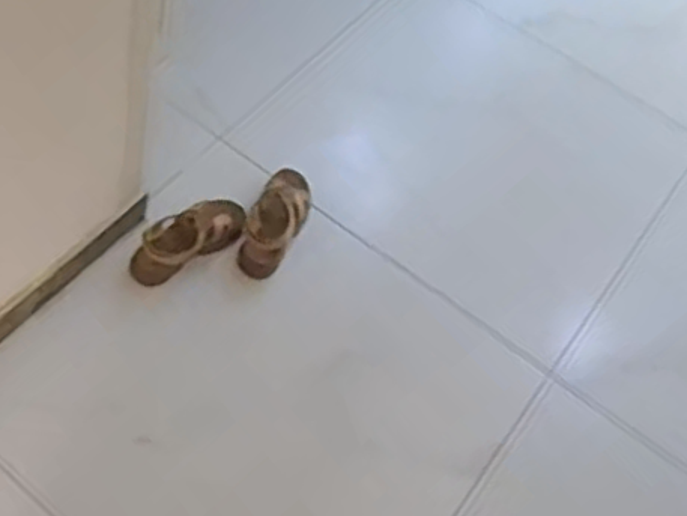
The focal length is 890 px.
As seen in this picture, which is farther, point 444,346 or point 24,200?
point 444,346

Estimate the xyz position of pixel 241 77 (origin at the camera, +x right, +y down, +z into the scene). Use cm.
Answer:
(-23.4, -41.3, 203.1)

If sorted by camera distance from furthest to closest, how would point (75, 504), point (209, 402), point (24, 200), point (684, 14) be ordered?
1. point (684, 14)
2. point (209, 402)
3. point (75, 504)
4. point (24, 200)

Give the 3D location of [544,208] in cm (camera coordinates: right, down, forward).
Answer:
(42.9, -10.9, 206.0)

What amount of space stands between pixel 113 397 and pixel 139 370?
0.07 meters

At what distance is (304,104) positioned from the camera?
2.06 metres

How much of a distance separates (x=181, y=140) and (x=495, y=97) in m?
0.80

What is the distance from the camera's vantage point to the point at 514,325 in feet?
6.15

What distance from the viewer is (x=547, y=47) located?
2342 millimetres

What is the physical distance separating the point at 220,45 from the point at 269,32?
0.450 ft

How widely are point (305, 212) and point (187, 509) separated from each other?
62.4 centimetres

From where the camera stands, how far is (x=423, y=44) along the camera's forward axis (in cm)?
223.3

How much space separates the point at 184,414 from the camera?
1.61 meters

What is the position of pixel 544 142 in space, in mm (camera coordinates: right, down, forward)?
(452, -267, 2167)

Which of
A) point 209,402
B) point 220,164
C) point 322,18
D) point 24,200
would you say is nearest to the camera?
point 24,200

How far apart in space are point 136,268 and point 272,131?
50.2 centimetres

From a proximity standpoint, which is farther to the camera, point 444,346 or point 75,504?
point 444,346

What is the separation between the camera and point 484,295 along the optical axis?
6.318 feet

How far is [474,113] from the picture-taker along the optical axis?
2170 mm

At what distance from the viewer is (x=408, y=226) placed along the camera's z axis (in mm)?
1994

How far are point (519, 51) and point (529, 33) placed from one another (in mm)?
86

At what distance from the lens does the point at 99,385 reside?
1.61 meters

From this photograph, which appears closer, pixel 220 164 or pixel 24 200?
pixel 24 200
